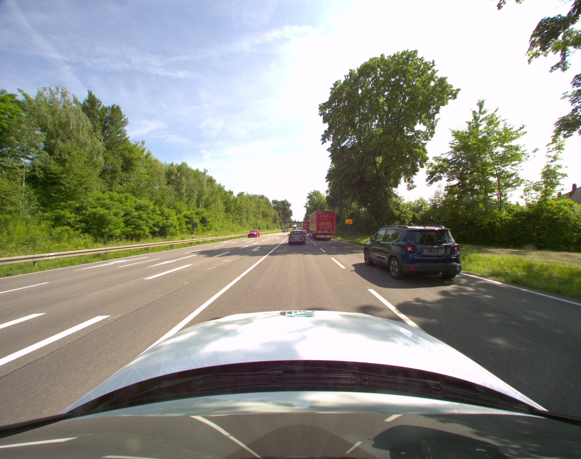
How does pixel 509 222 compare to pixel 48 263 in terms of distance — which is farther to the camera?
pixel 509 222

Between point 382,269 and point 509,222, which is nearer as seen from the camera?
point 382,269

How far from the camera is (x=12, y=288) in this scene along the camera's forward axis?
7.00 meters

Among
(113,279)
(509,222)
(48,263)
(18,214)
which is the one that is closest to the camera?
(113,279)

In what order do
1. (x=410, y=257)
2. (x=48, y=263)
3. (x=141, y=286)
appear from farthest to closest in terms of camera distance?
(x=48, y=263)
(x=141, y=286)
(x=410, y=257)

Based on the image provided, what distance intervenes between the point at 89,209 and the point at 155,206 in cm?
1306

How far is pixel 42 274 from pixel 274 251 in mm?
11408

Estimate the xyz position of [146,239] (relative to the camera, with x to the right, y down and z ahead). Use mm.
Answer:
(-16959, 1256, 24880)

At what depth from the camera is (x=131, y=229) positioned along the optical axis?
75.9 ft

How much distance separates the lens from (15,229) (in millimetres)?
14724

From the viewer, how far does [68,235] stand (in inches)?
685

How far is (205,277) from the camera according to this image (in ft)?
23.8

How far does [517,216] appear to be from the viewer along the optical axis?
1513 centimetres

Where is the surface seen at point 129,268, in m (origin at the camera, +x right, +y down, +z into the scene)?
(-7.58, 1.85, 10.01)

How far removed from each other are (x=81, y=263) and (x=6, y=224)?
27.2ft

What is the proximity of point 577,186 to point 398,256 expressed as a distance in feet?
249

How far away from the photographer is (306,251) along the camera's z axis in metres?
14.9

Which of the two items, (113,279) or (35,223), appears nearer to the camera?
(113,279)

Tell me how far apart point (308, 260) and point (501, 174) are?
573 inches

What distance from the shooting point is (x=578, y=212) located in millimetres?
13040

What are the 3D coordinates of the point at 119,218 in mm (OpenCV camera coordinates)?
(-17748, -984, 22064)

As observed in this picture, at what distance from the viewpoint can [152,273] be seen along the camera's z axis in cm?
862

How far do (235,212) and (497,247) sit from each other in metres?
73.3
